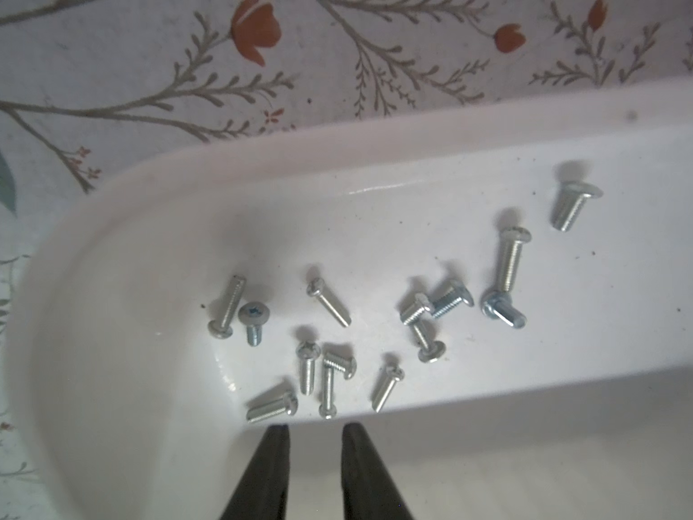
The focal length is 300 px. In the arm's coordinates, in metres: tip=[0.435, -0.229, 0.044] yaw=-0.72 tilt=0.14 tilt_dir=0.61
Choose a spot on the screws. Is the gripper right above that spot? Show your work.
Screws: pixel (329, 302)
Spot straight below the gripper: (320, 369)
Gap right in the image ≈ 0.004 m
Gap up in the image ≈ 0.029 m
Image right, in the arm's axes = (cos(yaw), sin(yaw)) = (cos(-0.72), sin(-0.72)) = (0.752, -0.659)
Image up, in the arm's axes = (-sin(yaw), cos(yaw)) = (0.659, 0.752)
Move = gap right * image right + gap up * image up = 0.004 * (0.752, -0.659) + 0.029 * (0.659, 0.752) = (0.022, 0.019) m
New position = tip + move = (0.435, -0.229) + (0.022, 0.019) = (0.457, -0.210) m
Distance to move = sqrt(0.022^2 + 0.019^2) = 0.029 m
Lined up (within 0.02 m)? 0.029 >= 0.02, so no
